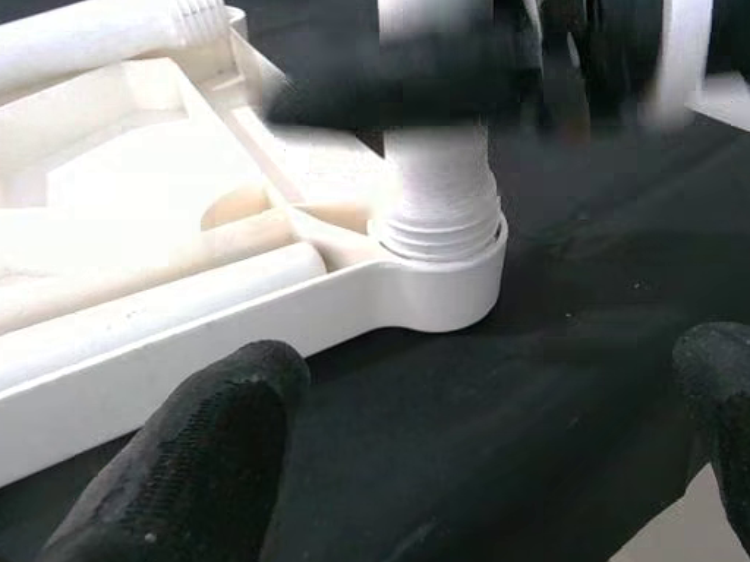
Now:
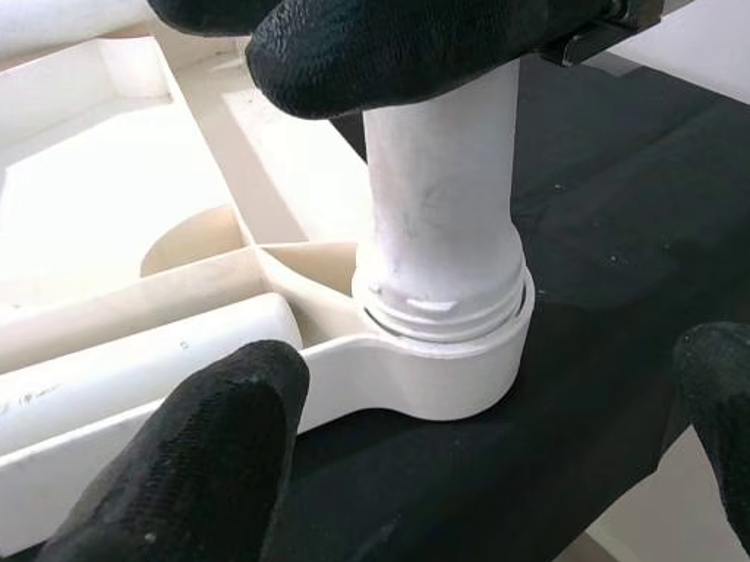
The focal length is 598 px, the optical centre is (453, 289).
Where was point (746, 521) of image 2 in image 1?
on the gripper
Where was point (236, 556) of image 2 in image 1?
on the gripper
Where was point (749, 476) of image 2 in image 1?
on the gripper
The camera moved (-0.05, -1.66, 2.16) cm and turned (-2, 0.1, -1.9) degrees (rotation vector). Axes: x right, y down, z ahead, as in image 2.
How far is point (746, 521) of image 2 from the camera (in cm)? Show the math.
Same point in image 1: it moves with the camera, so can't triangulate
Depth by eye ~ 8.0 cm
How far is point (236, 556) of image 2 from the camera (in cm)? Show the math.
Same point in image 1: it moves with the camera, so can't triangulate
Depth by eye ~ 7.2 cm
